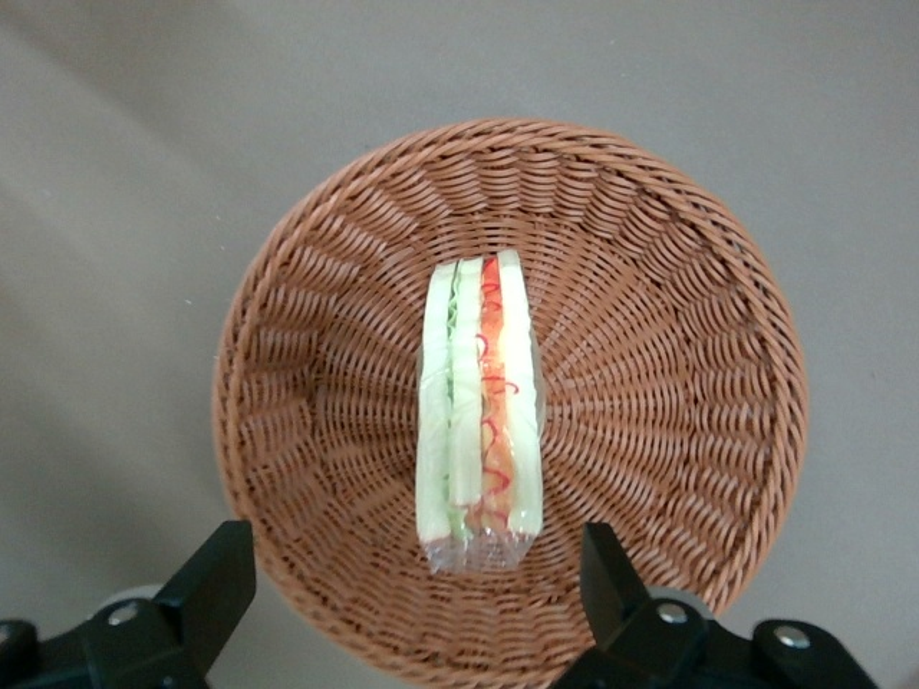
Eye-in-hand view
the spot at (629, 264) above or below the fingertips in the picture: Above
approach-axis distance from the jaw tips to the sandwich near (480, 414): 68 millimeters
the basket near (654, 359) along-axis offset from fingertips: 151 millimeters
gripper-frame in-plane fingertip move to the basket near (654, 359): Right: 119 millimeters / up: 23 millimeters
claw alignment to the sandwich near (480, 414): Right: 19 millimeters / up: 16 millimeters
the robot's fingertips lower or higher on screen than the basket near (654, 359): Lower
